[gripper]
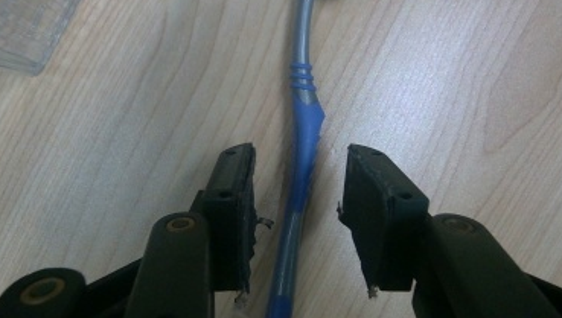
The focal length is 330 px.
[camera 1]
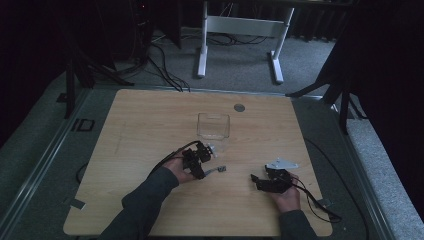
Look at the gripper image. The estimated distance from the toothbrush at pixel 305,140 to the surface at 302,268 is 1.9 inches.
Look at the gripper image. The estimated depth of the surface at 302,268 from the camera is 5.0 inches.
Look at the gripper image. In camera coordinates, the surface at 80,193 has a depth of 4.7 inches.
